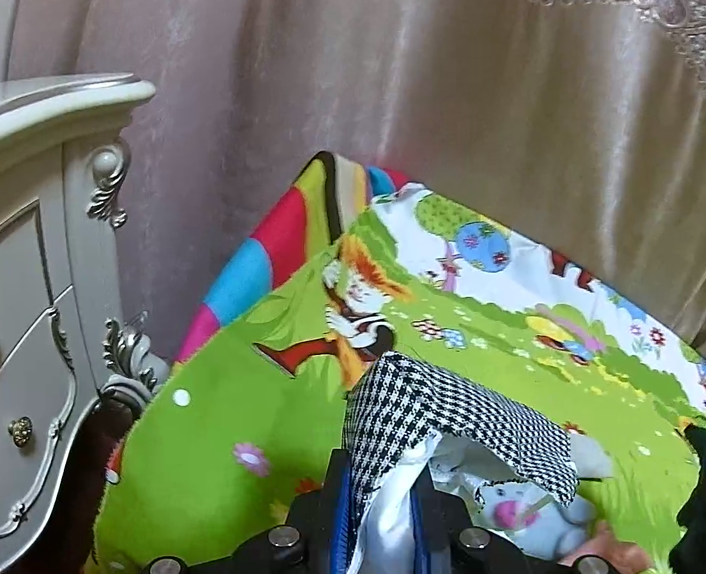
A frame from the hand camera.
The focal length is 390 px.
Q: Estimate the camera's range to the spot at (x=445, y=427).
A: 4.0 inches
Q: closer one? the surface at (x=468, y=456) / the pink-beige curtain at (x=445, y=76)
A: The surface at (x=468, y=456)
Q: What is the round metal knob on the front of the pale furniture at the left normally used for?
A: It is normally used for pulling open a drawer or door.
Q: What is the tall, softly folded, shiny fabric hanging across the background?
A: A curtain
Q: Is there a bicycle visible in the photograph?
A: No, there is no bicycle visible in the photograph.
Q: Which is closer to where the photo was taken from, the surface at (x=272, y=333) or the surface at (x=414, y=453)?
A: The surface at (x=414, y=453)
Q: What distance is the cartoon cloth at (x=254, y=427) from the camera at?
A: 8.9 inches
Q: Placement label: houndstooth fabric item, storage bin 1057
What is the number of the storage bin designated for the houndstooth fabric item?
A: Bin 1057
